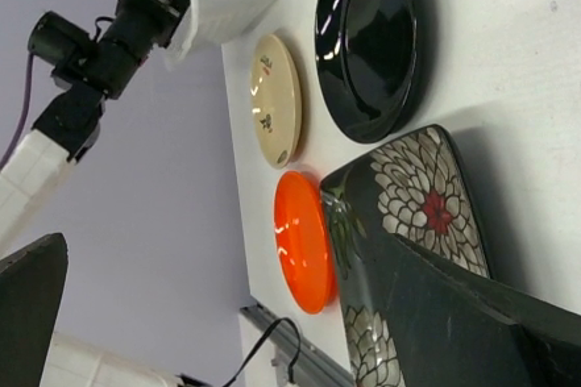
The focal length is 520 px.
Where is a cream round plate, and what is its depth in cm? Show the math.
Location: (276, 90)
Edge pixels: (271, 34), (280, 166)
Span in pixels = sqrt((280 - 271)^2 + (166 - 34)^2) = 132 px
Actual span: about 14.8 cm
Depth = focal length * actual span / span in pixels = 520 * 14.8 / 132 = 58.3 cm
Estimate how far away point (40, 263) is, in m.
0.127
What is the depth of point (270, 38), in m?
0.573
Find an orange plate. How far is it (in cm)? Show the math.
Location: (304, 257)
Edge pixels: (290, 171), (314, 312)
Span in pixels = sqrt((314 - 290)^2 + (312 - 171)^2) = 143 px
Actual span: about 14.8 cm
Depth = focal length * actual span / span in pixels = 520 * 14.8 / 143 = 53.8 cm
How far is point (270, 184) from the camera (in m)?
0.676
